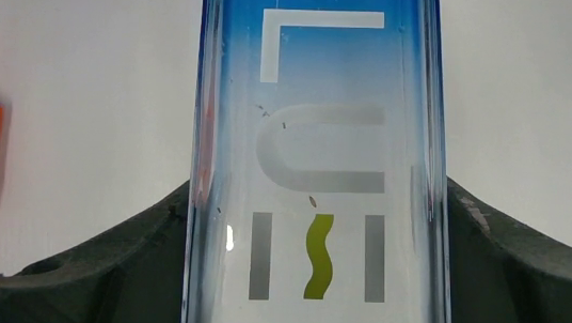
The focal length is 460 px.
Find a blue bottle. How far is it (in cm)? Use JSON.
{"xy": [316, 244], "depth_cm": 10.1}
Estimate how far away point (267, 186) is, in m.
0.103
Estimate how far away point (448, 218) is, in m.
0.102
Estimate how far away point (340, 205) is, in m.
0.103
